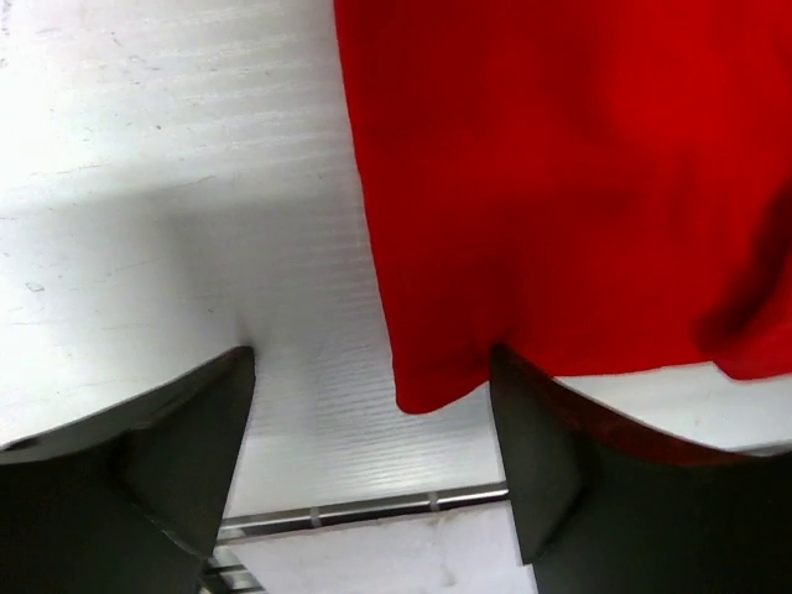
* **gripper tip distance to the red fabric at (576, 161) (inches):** 3
